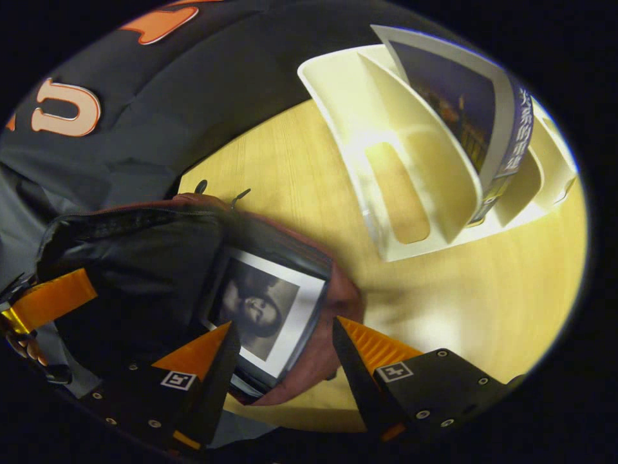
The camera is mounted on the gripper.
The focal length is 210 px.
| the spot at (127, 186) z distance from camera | 46.8 centimetres |
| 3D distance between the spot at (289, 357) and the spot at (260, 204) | 28.6 centimetres |
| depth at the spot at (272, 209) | 35.0 centimetres |
